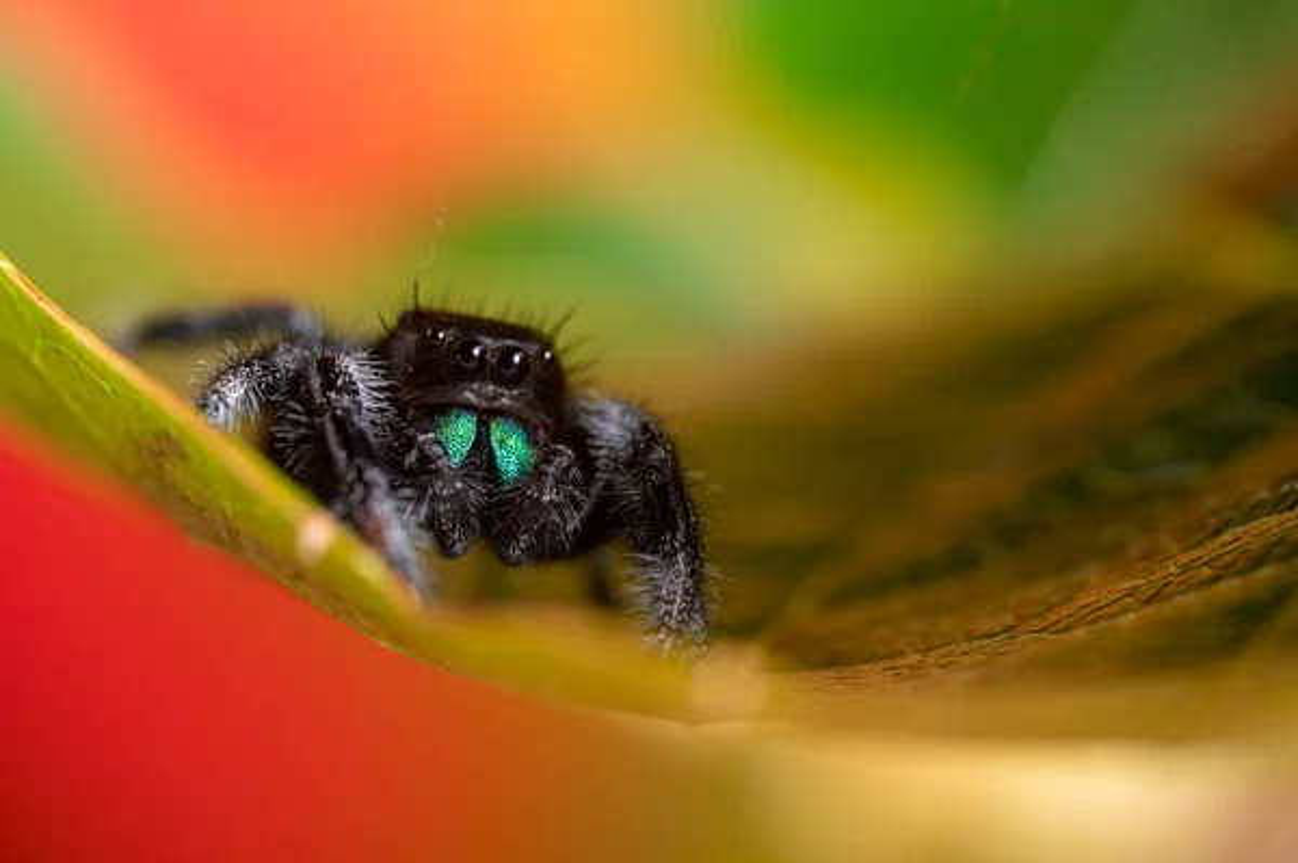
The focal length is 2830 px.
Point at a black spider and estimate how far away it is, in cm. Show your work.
Pixel: (461, 448)
Edge pixels: (146, 323), (699, 548)
Span in pixels = √((699 − 146)² + (548 − 323)²) = 597 px
Real span ≈ 1.2 cm
Depth = focal length × real span / span in pixels = 2830 × 1.2 / 597 = 5.7 cm
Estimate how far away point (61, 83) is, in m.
0.071
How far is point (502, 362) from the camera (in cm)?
5.7
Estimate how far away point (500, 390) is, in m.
0.057
